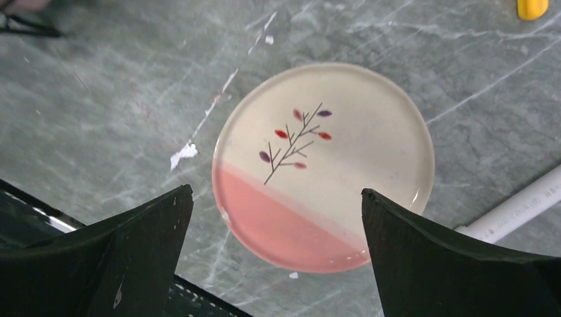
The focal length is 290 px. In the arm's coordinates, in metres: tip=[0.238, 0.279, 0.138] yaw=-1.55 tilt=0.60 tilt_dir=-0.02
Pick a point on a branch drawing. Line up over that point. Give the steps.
Branch drawing: pixel (293, 137)
Going straight down, the gripper lands at: (277, 142)
Error right in the picture ~ 0.015 m
Error up in the picture ~ 0.006 m
Picture right, in the arm's axes = (cos(yaw), sin(yaw)) = (cos(-1.55), sin(-1.55)) = (0.021, -1.000)
Picture up, in the arm's axes = (-sin(yaw), cos(yaw)) = (1.000, 0.021)
Move = error right * picture right + error up * picture up = 0.015 * (0.021, -1.000) + 0.006 * (1.000, 0.021) = (0.006, -0.015) m
Goal = tip + move = (0.238, 0.279) + (0.006, -0.015) = (0.244, 0.264) m
Length of the move = sqrt(0.006**2 + (-0.015)**2) = 0.016 m
Lined up already (within 0.02 m)? 0.016 < 0.02, so yes
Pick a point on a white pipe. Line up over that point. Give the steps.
White pipe: pixel (538, 196)
Going straight down, the gripper lands at: (277, 142)
Error right in the picture ~ 0.251 m
Error up in the picture ~ -0.052 m
Picture right, in the arm's axes = (cos(yaw), sin(yaw)) = (cos(-1.55), sin(-1.55)) = (0.021, -1.000)
Picture up, in the arm's axes = (-sin(yaw), cos(yaw)) = (1.000, 0.021)
Move = error right * picture right + error up * picture up = 0.251 * (0.021, -1.000) + (-0.052) * (1.000, 0.021) = (-0.047, -0.252) m
Goal = tip + move = (0.238, 0.279) + (-0.047, -0.252) = (0.191, 0.027) m
Length of the move = sqrt((-0.047)**2 + (-0.252)**2) = 0.256 m
Lined up already (within 0.02 m)? 0.256 >= 0.02, so no
